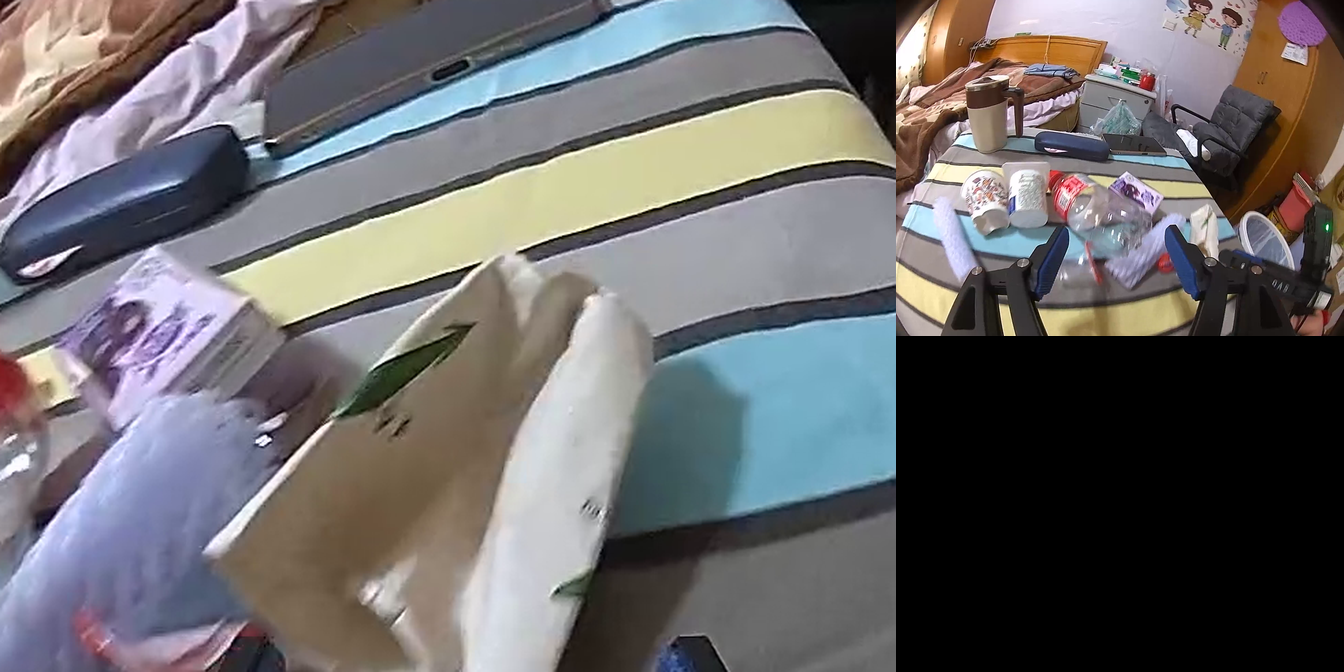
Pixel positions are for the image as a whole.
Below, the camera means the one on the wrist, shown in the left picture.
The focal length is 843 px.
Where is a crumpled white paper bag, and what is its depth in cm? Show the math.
Location: (468, 485)
Opposite edges: (313, 434), (603, 539)
Span in the image = sqrt((603 - 313)^2 + (539 - 434)^2) = 308 px
Real span: about 5.7 cm
Distance = focal length * real span / span in the image = 843 * 5.7 / 308 = 15.6 cm
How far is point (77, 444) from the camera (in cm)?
27.1
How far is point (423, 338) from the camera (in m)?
0.16
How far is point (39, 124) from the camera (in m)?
0.73
